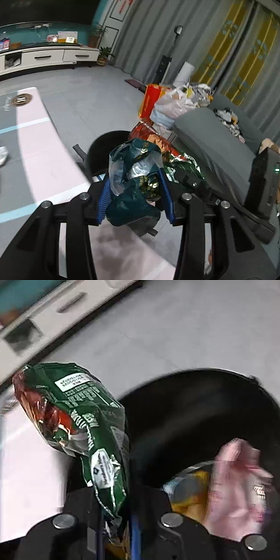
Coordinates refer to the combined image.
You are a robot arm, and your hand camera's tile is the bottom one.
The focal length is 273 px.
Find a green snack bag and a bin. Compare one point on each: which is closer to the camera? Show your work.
Green snack bag: pixel (87, 430), depth ≈ 10.6 cm
Bin: pixel (255, 413), depth ≈ 24.0 cm
Compare the depths: 10.6 < 24.0
Closer: green snack bag
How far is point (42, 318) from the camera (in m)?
1.814
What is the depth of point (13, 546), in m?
0.070
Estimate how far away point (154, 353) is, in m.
1.226
